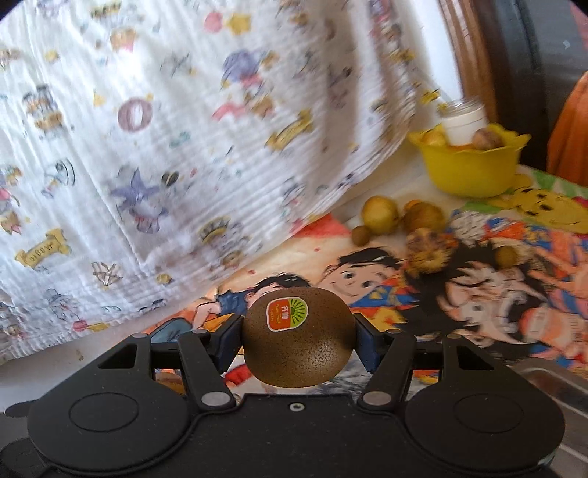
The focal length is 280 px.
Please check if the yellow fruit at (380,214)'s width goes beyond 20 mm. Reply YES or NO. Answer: YES.
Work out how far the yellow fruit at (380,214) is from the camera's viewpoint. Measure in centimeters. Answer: Roughly 34.9 cm.
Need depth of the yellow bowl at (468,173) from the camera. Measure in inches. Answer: Roughly 13.4 in.
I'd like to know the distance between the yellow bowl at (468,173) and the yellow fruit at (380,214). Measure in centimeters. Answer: Roughly 16.1 cm.
